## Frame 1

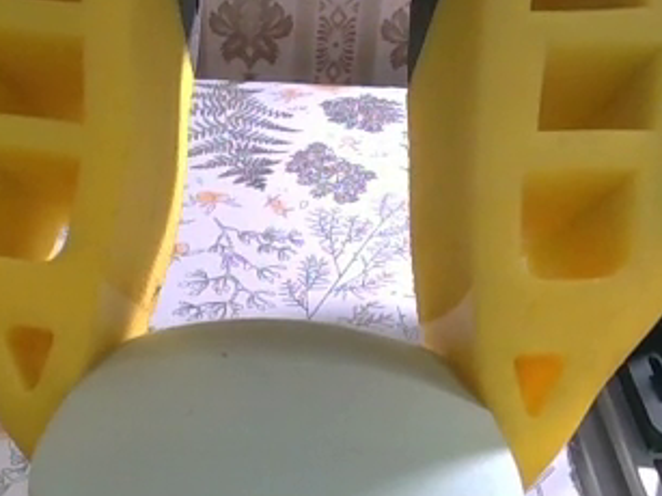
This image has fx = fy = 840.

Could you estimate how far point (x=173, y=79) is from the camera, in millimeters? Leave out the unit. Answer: 92
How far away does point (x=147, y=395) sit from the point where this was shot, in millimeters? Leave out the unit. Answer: 73
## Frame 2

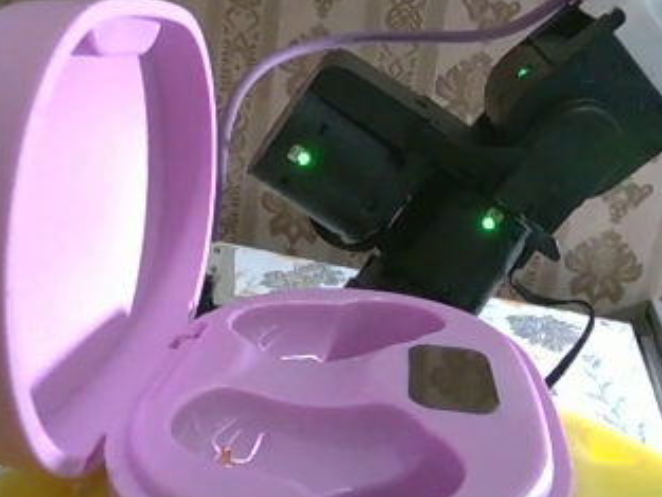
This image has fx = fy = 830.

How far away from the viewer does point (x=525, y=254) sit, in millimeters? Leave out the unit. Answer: 374
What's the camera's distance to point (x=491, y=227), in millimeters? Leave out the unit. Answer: 358
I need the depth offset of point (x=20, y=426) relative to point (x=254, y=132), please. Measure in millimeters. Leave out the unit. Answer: -680
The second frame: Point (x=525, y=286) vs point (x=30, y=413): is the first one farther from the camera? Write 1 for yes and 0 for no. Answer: 1
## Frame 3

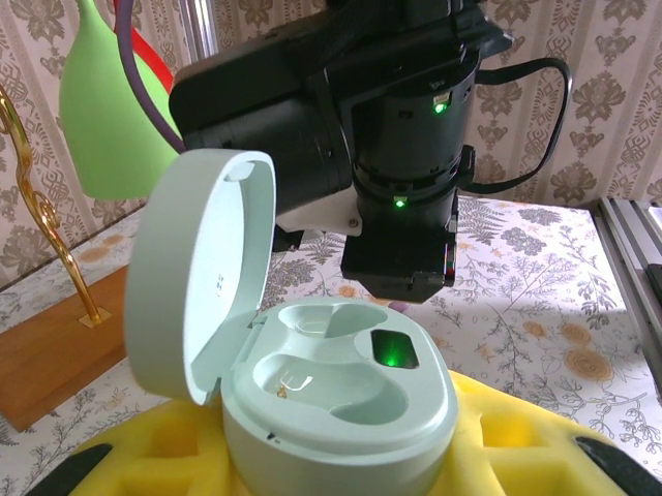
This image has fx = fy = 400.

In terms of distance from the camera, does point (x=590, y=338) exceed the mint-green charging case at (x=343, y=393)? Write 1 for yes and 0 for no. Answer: 1
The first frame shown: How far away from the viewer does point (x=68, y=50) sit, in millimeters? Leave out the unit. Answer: 78
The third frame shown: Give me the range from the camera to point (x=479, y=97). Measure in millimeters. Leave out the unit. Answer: 651
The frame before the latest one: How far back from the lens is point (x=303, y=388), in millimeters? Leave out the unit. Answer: 88
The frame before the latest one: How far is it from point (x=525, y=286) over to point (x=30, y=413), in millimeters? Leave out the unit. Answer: 717
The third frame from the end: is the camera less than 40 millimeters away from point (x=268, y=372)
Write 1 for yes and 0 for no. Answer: 0
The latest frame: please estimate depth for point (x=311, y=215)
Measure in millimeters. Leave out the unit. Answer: 250
